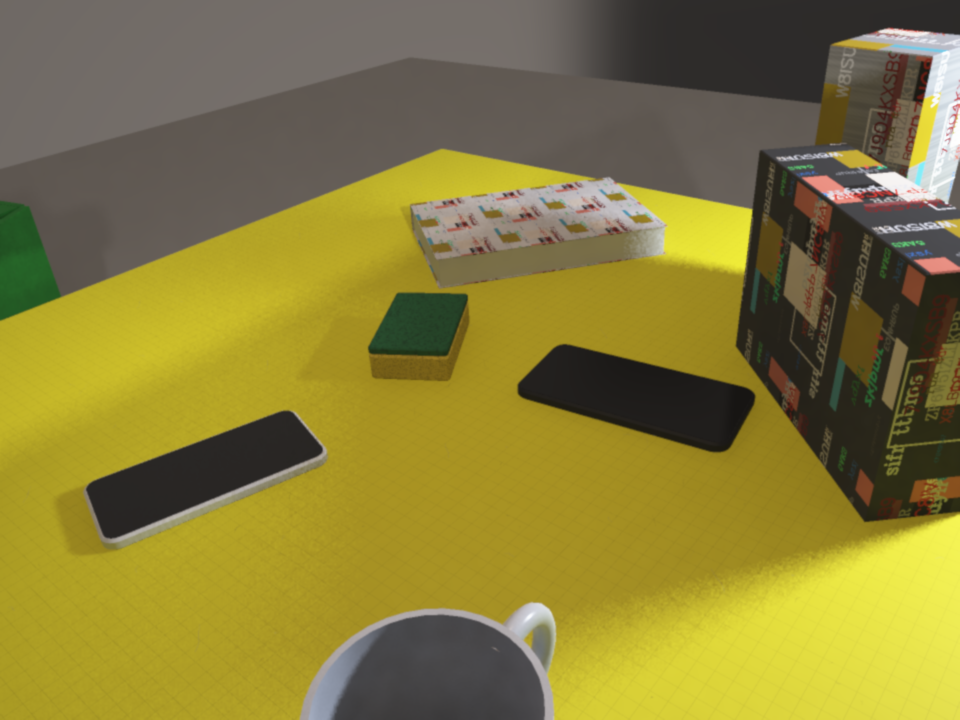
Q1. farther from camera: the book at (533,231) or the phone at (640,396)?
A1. The book

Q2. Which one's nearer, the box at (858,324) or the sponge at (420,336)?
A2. The box

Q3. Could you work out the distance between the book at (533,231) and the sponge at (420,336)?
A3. Around 8.5 inches

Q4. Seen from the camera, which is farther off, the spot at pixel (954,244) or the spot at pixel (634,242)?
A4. The spot at pixel (634,242)

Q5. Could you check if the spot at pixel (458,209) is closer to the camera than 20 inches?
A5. Nope

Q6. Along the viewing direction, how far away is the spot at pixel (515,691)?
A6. Around 12.5 inches

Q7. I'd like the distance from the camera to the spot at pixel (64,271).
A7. Around 124.2 inches

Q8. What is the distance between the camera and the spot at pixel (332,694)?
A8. Around 11.9 inches

